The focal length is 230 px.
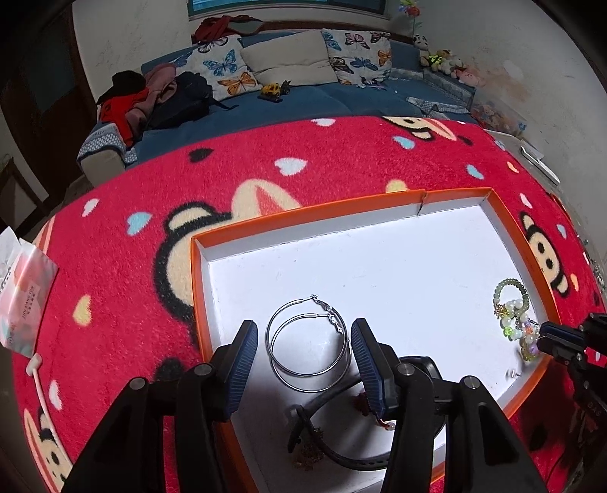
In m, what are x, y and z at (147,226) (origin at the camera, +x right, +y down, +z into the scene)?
(-0.147, -0.035, 0.182)

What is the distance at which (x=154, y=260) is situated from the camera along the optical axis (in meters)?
0.17

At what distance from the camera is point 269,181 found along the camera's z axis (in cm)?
20.9

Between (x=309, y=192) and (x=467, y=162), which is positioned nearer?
(x=309, y=192)

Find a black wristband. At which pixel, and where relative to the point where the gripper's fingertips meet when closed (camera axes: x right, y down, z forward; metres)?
(342, 459), offset (0.021, 0.074, -0.036)

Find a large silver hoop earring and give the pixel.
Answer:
(307,383)

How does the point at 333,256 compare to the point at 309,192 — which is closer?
the point at 333,256

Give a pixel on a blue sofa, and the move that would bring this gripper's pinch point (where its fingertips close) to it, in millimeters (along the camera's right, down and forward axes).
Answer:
(304, 102), offset (1, -855, 856)

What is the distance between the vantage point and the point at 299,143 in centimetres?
24.1

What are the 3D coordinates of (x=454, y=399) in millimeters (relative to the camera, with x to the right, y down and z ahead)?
(54, 49, 61)

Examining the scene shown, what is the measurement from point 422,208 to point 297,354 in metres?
0.16

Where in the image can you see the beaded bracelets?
(512, 303)

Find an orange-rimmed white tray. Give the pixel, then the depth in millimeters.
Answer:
(304, 218), 157 millimeters

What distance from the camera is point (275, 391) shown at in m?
0.12

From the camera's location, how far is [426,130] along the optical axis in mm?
288

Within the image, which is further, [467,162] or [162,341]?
[467,162]

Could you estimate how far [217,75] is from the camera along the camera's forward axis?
3.129ft

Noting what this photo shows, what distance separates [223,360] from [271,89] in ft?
4.42

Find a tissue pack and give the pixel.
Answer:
(23, 292)

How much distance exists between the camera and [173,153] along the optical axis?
238 mm

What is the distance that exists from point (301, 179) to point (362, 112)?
1078 mm

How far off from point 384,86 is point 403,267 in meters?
1.75

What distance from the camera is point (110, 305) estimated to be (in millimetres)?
144
